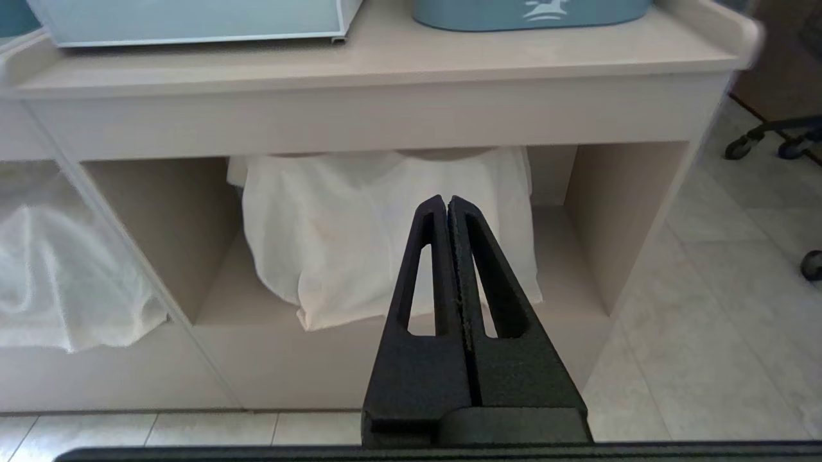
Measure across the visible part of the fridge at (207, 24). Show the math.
Actual size ≈ 38.0 cm
Edge pixels: (42, 24), (350, 24)
Size in the image = 350 - 42 = 308 px
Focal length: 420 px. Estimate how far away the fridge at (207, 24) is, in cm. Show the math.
Depth = focal length · actual size / size in the image = 420 · 38.0 / 308 = 51.8 cm
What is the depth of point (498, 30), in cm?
54.9
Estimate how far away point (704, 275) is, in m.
1.350
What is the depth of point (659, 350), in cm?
118.0
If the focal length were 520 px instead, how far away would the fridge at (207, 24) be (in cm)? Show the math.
Depth = focal length · actual size / size in the image = 520 · 38.0 / 308 = 64.2 cm
